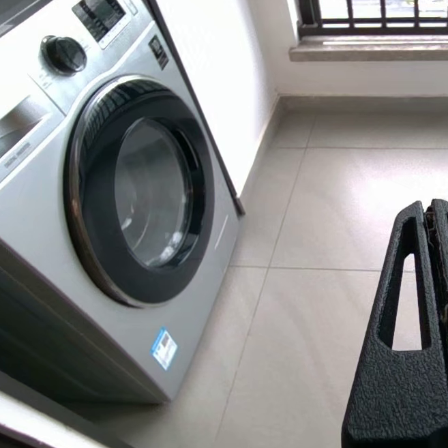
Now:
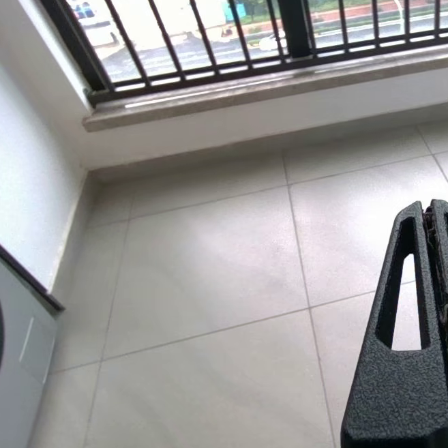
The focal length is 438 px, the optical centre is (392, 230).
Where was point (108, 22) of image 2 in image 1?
out of view
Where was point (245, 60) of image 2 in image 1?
[446, 17]
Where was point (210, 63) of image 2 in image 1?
[413, 14]
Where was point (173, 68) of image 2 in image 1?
[378, 14]
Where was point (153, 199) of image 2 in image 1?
[330, 134]
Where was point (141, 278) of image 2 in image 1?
[310, 204]
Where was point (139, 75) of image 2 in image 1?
[346, 15]
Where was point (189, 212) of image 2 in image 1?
[360, 154]
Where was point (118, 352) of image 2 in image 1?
[283, 264]
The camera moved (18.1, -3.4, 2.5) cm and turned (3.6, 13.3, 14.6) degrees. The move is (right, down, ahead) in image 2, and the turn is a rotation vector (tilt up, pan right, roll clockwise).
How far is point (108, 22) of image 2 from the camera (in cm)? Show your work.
In image 1: out of view, so can't triangulate
Depth by eye ≈ 147.1 cm
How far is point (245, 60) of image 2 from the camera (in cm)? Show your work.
In image 1: (446, 17)
Lens distortion: small
Without the rotation = (446, 17) rotated by (-3.6, -13.3, -14.6) degrees = (294, 54)
Shift in x = 294 - 245 = 49 px
Pixels from centre = 294 - 392 = -98 px
Depth = (focal length * move right - pixels from centre * move ahead) / shift = (438 * 18.1 - (-98) * 2.5) / 49 = (7927.8 - (-245)) / 49 = 8172.8 / 49 = 166.8 cm
